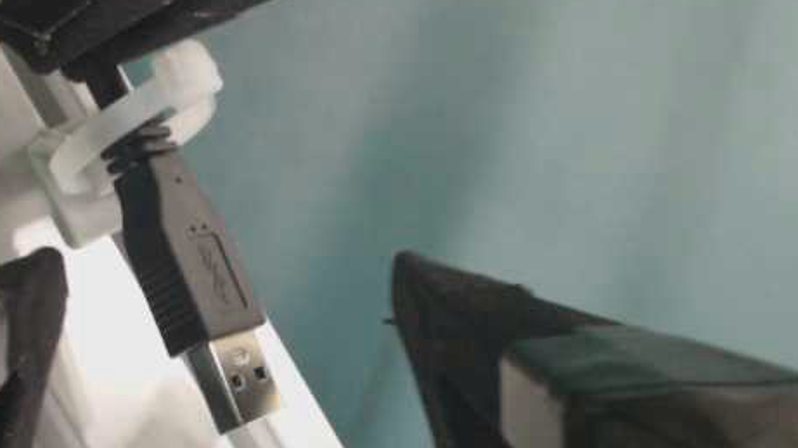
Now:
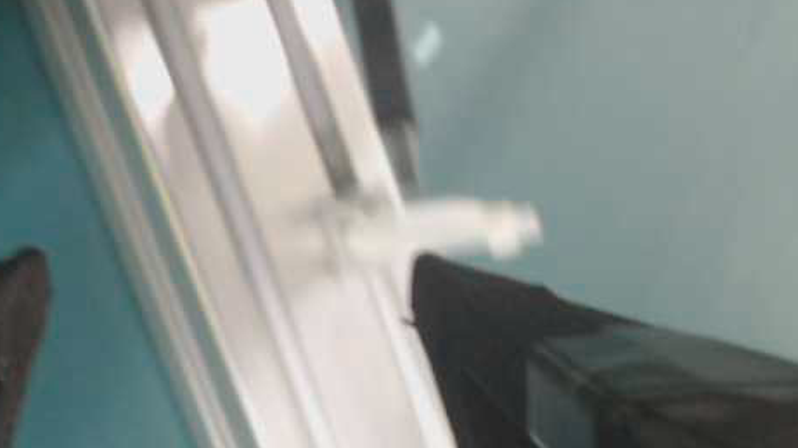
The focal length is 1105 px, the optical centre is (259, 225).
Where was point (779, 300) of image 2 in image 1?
out of view
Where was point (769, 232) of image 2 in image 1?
out of view
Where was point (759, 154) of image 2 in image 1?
out of view
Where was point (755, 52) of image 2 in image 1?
out of view
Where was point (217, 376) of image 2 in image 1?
out of view
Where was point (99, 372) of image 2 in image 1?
out of view
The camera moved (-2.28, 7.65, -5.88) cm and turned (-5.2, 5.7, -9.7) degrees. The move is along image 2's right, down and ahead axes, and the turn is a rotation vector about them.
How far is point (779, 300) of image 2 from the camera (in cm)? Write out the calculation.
Match in image 1: out of view, so can't triangulate
Estimated depth ~ 38.6 cm
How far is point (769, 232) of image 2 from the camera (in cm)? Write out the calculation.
Match in image 1: out of view, so can't triangulate
Estimated depth ~ 38.6 cm
